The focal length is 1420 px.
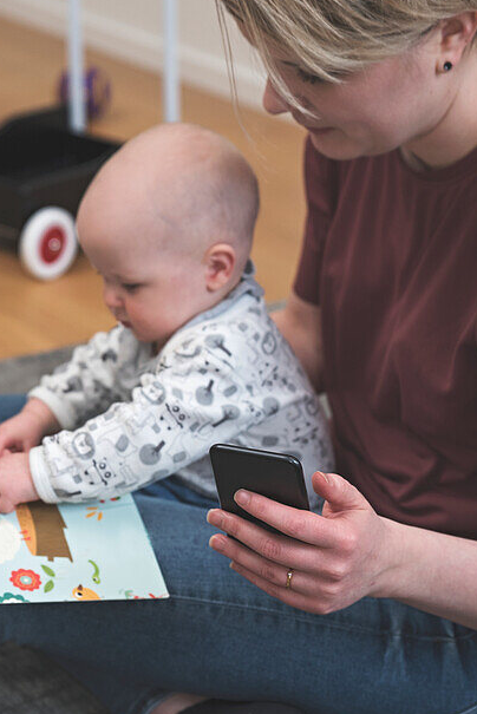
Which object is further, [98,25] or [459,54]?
[98,25]

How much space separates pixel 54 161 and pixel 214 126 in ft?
2.14

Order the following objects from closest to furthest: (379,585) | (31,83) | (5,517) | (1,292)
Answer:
(379,585)
(5,517)
(1,292)
(31,83)

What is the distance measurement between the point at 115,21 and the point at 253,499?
3006mm

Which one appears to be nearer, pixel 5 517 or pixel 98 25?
pixel 5 517

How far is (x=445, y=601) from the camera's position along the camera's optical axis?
3.30ft

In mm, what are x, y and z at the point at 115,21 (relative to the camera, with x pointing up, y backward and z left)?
(893, -3761, 328)

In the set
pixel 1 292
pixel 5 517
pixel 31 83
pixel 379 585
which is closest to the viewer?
pixel 379 585

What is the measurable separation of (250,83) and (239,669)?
2.35 m

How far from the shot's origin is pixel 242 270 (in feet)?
4.22

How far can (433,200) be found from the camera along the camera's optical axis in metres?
1.14

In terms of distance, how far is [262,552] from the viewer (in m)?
0.94

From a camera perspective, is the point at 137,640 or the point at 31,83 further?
the point at 31,83

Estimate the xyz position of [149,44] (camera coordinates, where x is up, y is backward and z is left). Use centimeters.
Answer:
(81, -365, 23)

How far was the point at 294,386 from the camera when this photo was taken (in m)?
1.25

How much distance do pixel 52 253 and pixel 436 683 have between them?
1402 millimetres

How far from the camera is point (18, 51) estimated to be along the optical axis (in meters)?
3.78

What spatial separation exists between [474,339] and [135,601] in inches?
13.1

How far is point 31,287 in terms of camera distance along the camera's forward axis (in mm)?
2354

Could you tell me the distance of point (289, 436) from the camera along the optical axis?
1243 mm

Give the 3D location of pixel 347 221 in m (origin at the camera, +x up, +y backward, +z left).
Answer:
(0.12, -1.28, -0.10)

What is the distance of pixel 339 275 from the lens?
129cm

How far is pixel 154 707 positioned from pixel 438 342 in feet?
1.28
